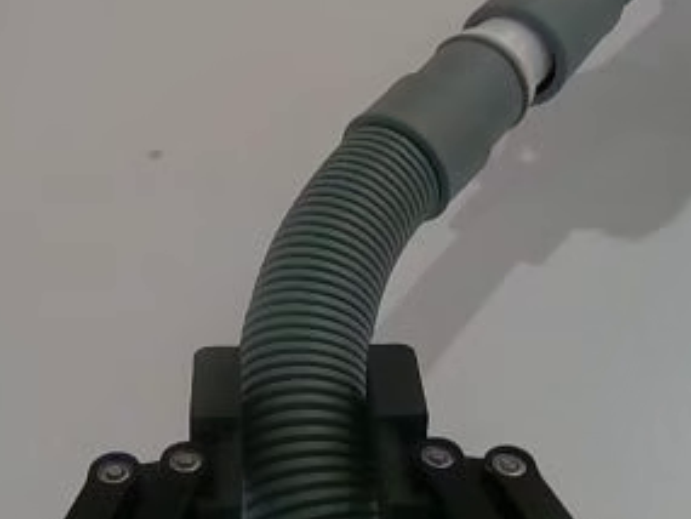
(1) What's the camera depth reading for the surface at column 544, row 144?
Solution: 39.8 centimetres.
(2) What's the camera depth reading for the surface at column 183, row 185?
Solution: 41.5 centimetres.
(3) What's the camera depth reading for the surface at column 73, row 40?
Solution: 48.0 centimetres.
